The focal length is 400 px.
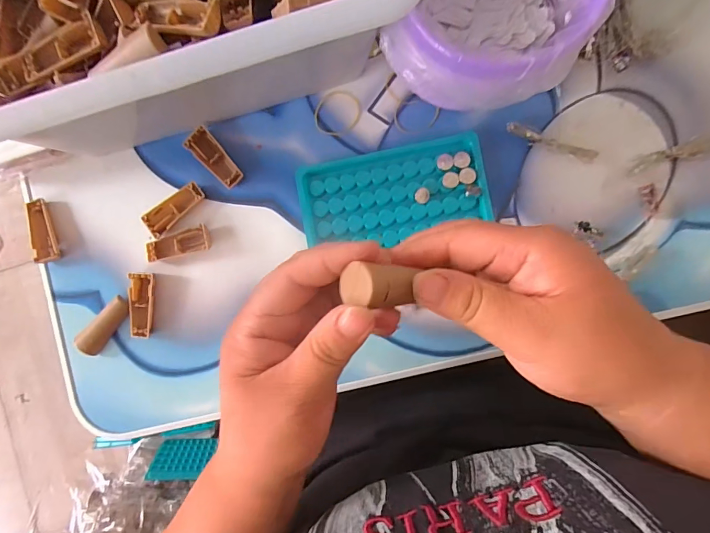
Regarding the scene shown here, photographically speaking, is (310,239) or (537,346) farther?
(310,239)

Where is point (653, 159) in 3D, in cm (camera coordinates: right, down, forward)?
(19.8, -7.2, 29.2)

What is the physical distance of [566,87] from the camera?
296 millimetres

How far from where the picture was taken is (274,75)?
0.288 meters

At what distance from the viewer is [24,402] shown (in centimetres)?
81.4

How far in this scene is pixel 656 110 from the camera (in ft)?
0.998

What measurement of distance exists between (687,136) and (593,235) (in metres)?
0.098

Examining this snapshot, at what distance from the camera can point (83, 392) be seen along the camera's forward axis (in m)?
0.297

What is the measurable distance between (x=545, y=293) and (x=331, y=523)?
153 mm

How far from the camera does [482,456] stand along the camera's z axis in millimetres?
223

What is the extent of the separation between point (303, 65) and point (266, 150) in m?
0.066

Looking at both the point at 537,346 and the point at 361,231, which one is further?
the point at 361,231

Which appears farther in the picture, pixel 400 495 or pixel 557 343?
pixel 400 495

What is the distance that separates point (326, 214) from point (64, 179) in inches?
8.36

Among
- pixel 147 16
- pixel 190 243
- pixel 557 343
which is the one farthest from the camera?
pixel 190 243

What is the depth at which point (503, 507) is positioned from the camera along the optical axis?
0.187 metres

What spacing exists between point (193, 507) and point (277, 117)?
26.3cm

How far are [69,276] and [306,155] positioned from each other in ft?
0.704

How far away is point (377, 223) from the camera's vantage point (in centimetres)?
29.6

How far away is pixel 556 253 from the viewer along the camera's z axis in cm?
17.6

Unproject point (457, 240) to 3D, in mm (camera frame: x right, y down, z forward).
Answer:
(46, -13, 192)

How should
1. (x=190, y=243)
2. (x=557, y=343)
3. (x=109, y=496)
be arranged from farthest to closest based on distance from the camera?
(x=109, y=496), (x=190, y=243), (x=557, y=343)

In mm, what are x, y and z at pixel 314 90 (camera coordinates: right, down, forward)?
(-32, -133, 300)
